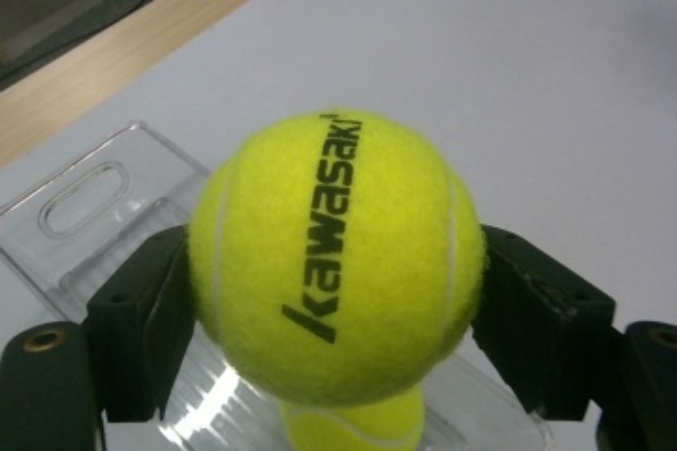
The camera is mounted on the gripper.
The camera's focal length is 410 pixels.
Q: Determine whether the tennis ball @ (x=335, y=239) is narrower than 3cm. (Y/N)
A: N
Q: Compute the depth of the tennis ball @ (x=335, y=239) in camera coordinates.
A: 5.8cm
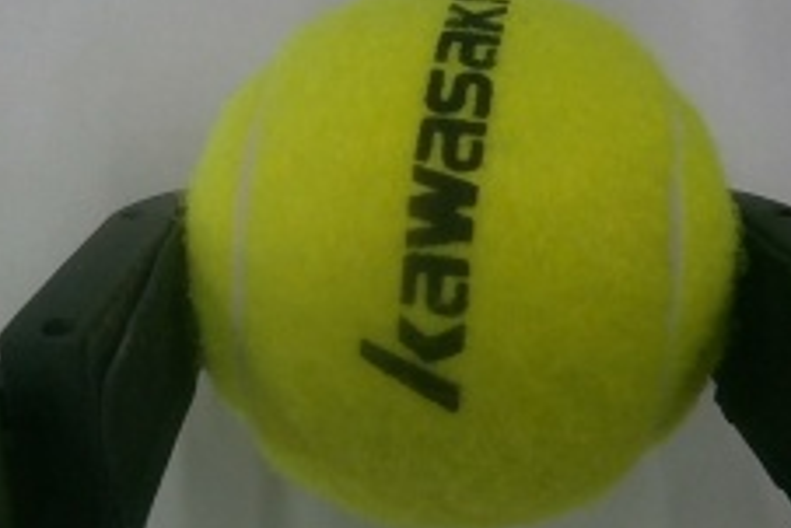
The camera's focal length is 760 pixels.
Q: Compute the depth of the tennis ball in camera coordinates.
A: 5.8cm
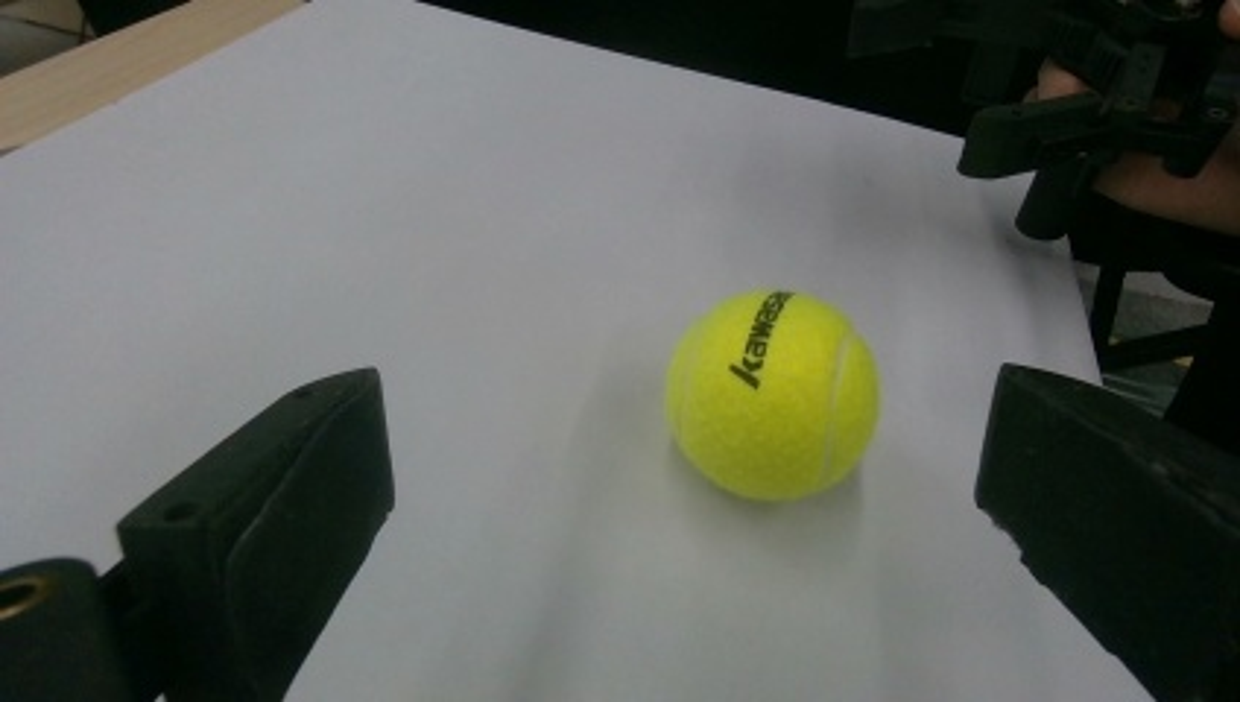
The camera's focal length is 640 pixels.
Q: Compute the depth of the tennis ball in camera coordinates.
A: 17.5cm
